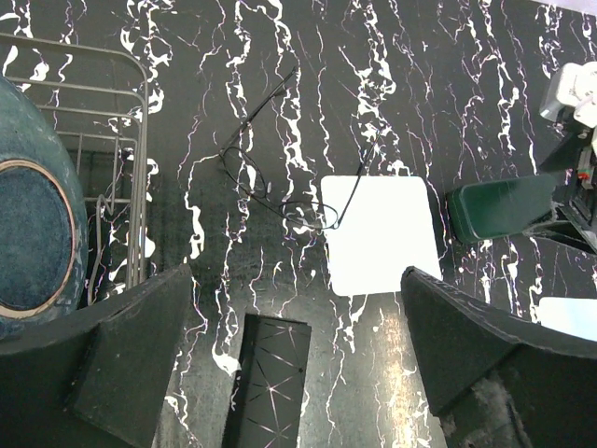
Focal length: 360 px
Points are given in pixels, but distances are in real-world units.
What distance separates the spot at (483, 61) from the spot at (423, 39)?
4.1 in

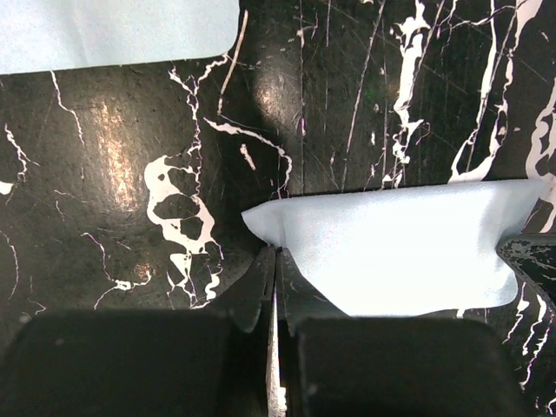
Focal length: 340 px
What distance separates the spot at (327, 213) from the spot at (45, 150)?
4.4 in

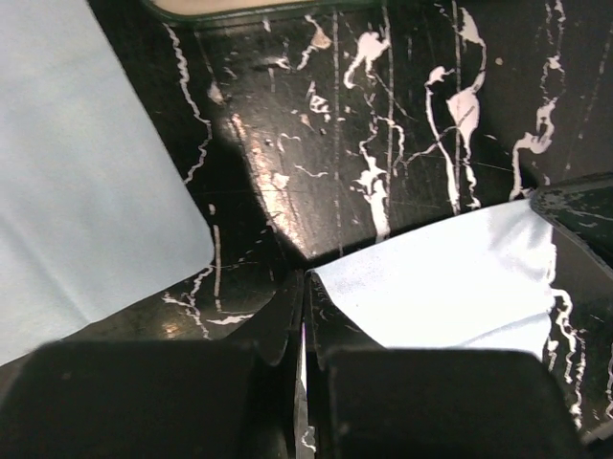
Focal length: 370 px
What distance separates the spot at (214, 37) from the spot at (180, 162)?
1.6 in

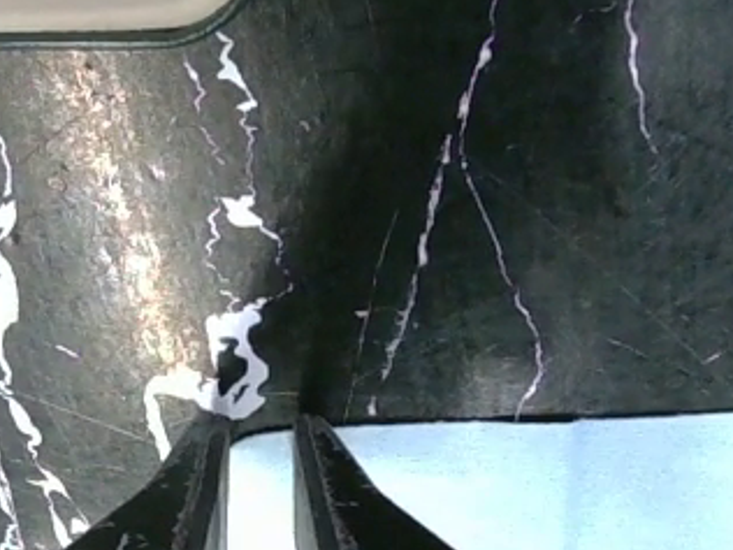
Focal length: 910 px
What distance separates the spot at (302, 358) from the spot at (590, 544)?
2.4 in

